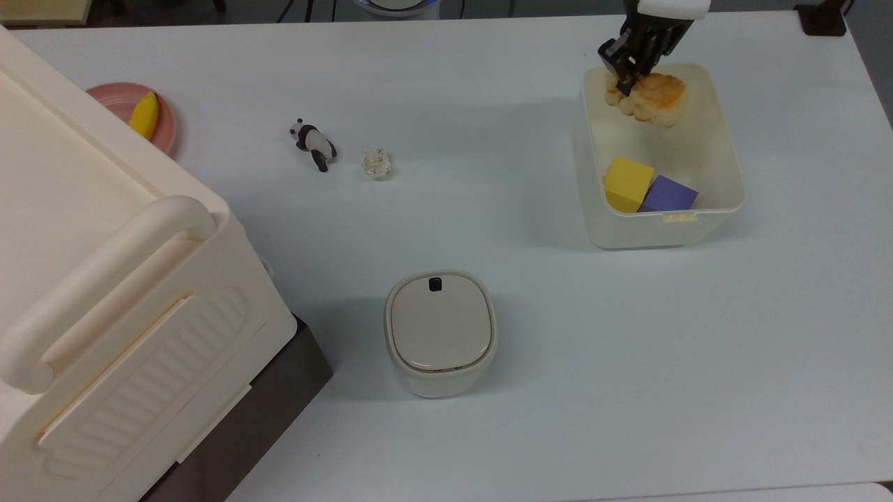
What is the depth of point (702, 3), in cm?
57.5
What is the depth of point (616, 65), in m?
0.706
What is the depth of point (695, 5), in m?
0.577
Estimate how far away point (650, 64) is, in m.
0.756
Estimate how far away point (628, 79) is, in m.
0.761
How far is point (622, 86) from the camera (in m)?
0.773
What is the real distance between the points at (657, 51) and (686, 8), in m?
0.155
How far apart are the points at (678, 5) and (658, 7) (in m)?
0.018
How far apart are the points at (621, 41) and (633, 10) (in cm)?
3.7
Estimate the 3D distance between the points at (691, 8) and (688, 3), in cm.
0.6
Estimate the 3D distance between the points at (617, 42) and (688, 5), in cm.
12.1
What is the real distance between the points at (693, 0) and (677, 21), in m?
0.090
